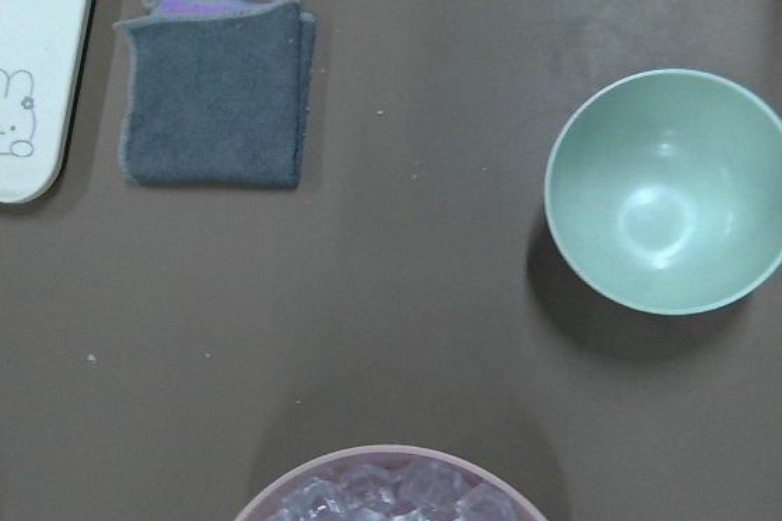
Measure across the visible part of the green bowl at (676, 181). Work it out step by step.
True size ≈ 13.3 cm
Edges: (674, 69), (674, 313)
Apparent size = 313 − 69 = 244 px
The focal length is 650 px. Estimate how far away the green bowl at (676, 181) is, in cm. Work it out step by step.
Depth = focal length × true size / apparent size = 650 × 13.3 / 244 = 35.4 cm
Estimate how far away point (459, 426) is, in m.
0.404
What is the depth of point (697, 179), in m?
0.386
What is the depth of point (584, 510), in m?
0.391
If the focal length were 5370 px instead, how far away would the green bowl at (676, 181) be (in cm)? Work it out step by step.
Depth = focal length × true size / apparent size = 5370 × 13.3 / 244 = 292.7 cm
